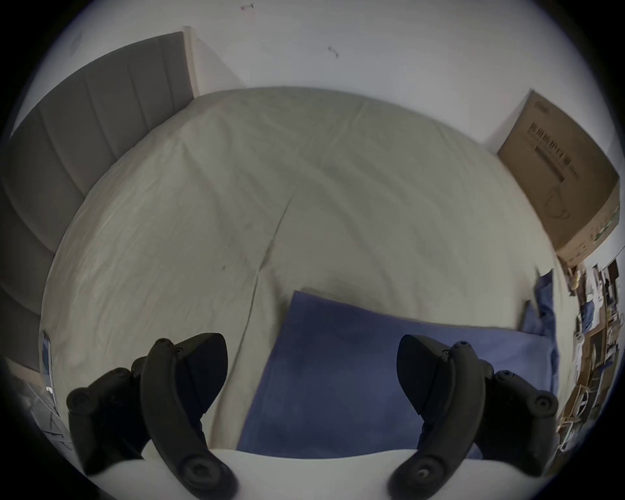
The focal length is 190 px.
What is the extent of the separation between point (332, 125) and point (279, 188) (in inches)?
9.15

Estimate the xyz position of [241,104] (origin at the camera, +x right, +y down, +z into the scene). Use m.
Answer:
(-0.204, -0.417, 0.395)

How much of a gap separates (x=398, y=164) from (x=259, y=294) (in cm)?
29.2

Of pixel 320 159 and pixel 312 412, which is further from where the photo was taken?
pixel 320 159

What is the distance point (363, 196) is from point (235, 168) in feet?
0.589

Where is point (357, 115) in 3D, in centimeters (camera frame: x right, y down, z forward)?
(11.2, -34.1, 37.9)

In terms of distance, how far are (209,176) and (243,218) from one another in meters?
0.106

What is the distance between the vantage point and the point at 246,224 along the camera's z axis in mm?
185

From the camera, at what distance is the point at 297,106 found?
1.253 feet

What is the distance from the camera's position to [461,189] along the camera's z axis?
266 millimetres

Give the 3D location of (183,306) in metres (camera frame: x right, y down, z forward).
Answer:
(-0.118, 0.051, 0.137)

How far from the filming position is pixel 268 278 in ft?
0.519

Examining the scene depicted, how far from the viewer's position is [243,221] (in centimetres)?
18.6

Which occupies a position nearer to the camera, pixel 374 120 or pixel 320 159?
pixel 320 159

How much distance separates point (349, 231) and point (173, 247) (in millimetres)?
192

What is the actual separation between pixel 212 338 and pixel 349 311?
0.106 metres

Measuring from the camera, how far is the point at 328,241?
182mm

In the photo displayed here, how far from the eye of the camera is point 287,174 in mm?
230

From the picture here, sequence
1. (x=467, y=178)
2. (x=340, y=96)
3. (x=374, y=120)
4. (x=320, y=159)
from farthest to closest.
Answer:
(x=340, y=96)
(x=374, y=120)
(x=467, y=178)
(x=320, y=159)

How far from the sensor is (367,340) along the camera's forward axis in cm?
13.6

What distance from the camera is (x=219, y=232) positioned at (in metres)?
0.178

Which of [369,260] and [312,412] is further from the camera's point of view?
[369,260]

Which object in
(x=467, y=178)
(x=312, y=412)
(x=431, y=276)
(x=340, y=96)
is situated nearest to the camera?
(x=312, y=412)
